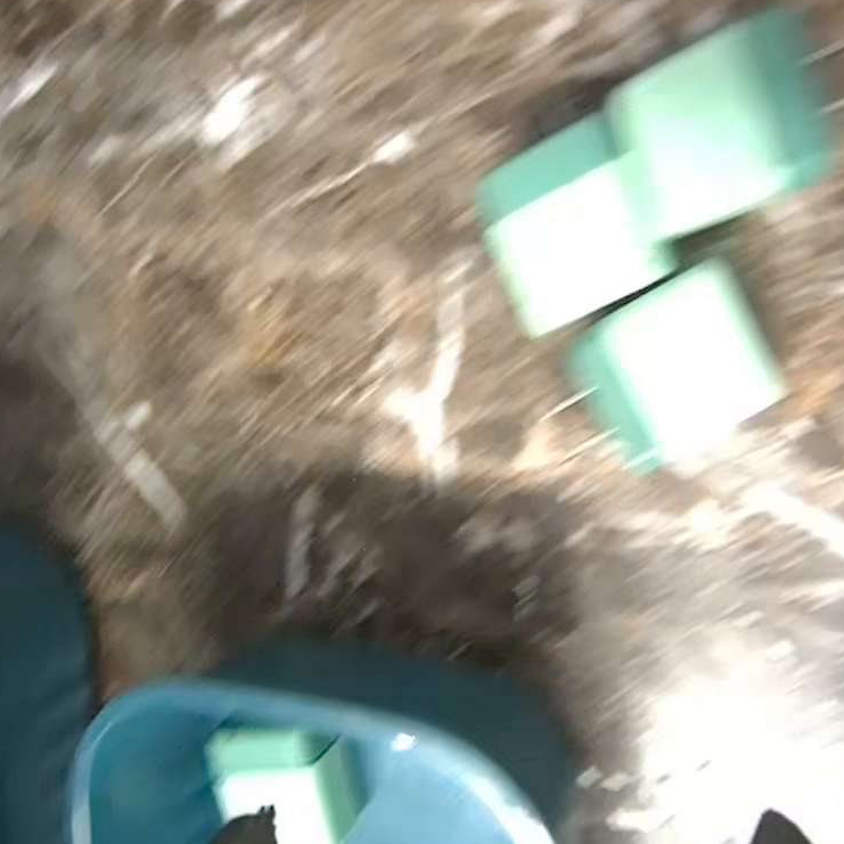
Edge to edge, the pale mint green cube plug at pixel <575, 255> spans 4.1 cm.
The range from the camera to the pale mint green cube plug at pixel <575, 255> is 21.3 cm.
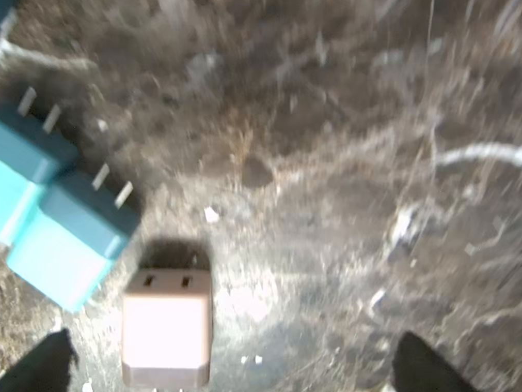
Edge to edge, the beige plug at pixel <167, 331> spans 4.1 cm.
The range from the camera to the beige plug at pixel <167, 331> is 16.0 cm.
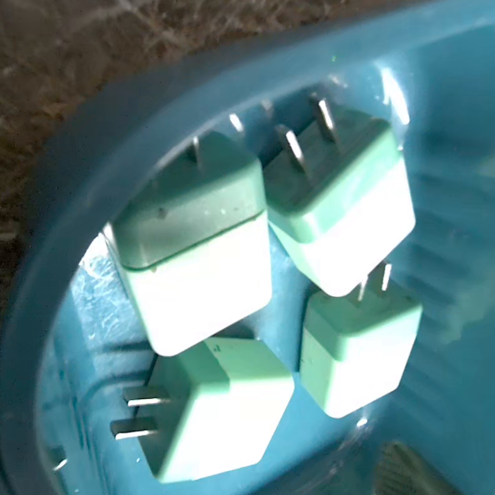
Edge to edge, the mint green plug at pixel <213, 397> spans 5.6 cm.
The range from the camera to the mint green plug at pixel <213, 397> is 13.2 cm.
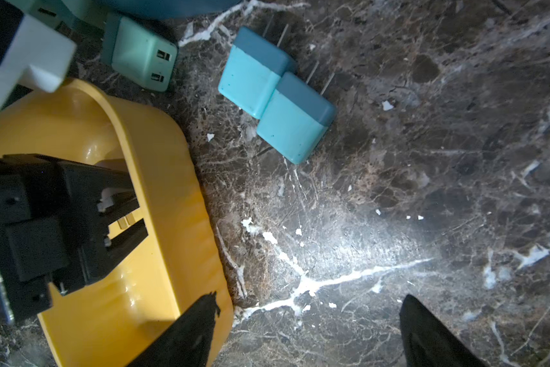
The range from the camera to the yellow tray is 22.0 cm.
